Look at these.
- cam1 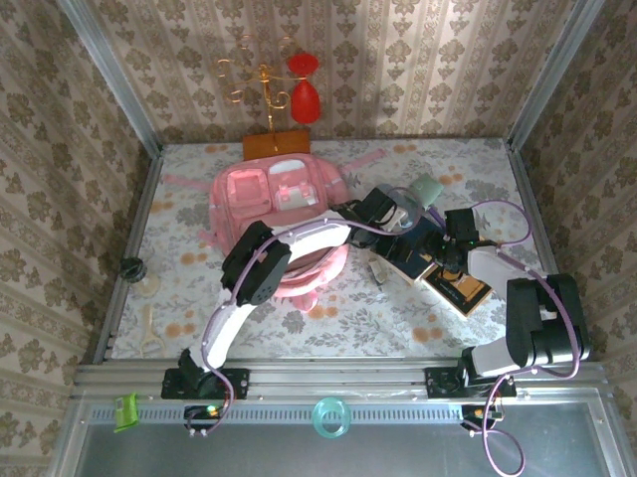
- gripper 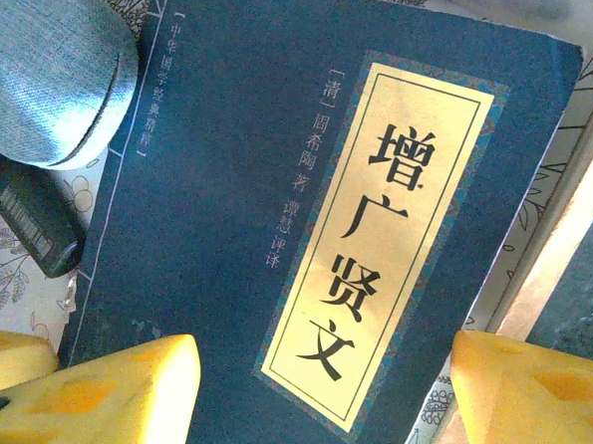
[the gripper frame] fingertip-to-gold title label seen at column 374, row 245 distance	2.9cm
